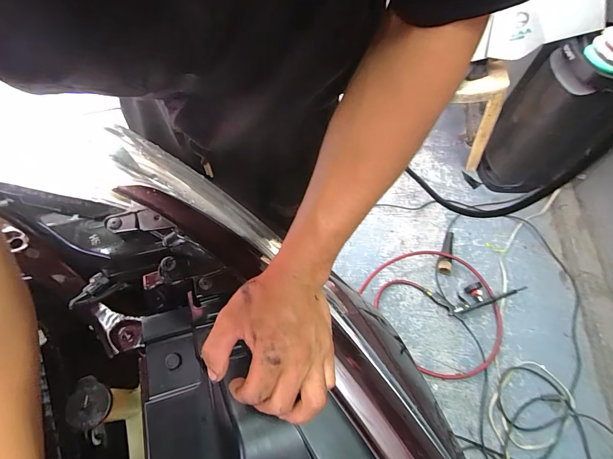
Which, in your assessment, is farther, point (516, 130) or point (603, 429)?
point (516, 130)

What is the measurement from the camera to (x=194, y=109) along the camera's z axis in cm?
37.0

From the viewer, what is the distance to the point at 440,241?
125.5 cm

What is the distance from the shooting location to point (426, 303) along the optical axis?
1.161 meters

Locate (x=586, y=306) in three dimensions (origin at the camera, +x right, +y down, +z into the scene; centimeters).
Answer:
(98.5, 27.2, 114.5)

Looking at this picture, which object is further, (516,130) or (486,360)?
(516,130)

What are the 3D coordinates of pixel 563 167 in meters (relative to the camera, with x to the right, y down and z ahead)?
(0.972, -0.237, 1.234)

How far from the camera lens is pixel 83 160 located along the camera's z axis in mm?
450

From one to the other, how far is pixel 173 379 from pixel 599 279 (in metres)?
1.444

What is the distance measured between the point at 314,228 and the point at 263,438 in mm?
194

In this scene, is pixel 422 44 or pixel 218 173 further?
pixel 218 173

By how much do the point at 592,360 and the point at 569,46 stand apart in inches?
39.28

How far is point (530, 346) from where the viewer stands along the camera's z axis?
1.086 meters

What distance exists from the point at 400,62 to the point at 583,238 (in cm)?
147.2

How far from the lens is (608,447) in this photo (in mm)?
917

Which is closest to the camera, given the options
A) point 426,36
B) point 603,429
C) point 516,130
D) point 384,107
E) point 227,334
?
point 426,36

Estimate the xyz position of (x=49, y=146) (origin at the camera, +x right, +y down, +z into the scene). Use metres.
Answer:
(-0.336, -0.109, 0.426)

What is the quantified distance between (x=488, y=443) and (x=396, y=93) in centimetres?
110.7

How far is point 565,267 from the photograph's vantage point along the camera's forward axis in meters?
1.252

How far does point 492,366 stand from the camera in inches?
41.36

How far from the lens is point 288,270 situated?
29.7 centimetres

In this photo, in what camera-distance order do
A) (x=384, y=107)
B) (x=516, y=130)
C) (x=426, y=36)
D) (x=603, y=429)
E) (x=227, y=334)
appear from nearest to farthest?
(x=426, y=36)
(x=384, y=107)
(x=227, y=334)
(x=603, y=429)
(x=516, y=130)

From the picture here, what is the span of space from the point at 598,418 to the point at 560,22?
1189 millimetres
